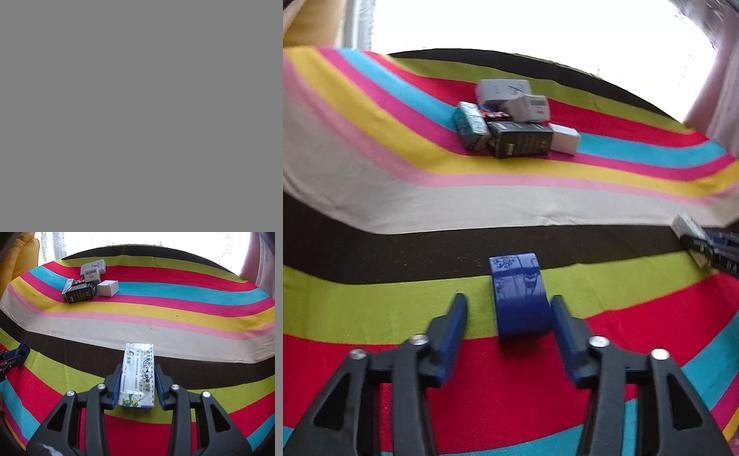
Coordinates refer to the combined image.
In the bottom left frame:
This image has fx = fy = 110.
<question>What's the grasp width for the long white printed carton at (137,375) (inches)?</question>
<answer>1.3 in</answer>
